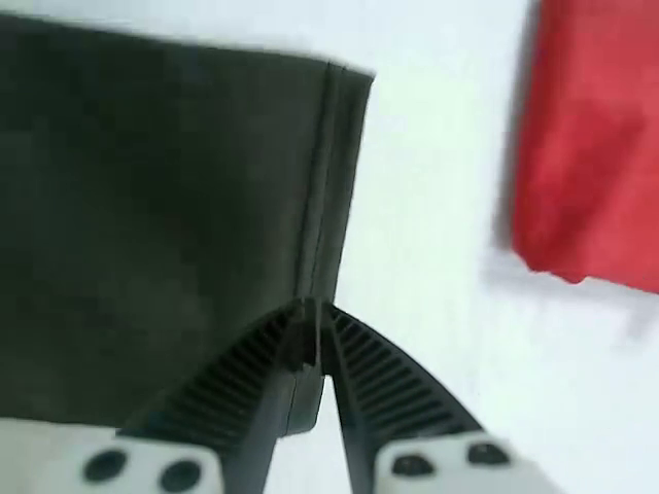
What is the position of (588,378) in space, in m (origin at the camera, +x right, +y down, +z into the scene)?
(0.115, 0.061, 0.216)

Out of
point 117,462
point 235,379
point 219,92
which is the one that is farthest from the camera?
point 219,92

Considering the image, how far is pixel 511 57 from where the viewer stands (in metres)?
0.212

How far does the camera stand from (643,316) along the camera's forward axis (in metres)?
0.218

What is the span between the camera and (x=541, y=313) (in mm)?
215

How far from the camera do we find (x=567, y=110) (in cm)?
19.5

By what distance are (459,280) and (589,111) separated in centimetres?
8.8

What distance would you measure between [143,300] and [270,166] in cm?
7.9

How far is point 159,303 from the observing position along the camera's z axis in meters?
0.200

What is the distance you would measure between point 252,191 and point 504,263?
118 mm

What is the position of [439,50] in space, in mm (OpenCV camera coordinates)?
(44, -88, 209)

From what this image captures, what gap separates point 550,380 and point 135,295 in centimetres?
18.9

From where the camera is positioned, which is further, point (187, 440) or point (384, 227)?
point (384, 227)

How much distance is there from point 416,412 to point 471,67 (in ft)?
0.566

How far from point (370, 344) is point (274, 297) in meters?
0.099

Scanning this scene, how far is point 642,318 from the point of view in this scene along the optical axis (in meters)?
0.218

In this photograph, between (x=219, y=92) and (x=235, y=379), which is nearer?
(x=235, y=379)

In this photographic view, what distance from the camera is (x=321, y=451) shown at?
0.684 feet

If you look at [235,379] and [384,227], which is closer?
[235,379]

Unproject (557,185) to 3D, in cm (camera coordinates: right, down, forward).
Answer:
(9.1, -2.6, 19.5)

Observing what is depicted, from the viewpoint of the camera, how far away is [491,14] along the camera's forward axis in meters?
0.210

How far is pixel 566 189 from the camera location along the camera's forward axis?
194 millimetres

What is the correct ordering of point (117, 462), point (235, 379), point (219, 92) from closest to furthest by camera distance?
point (117, 462), point (235, 379), point (219, 92)
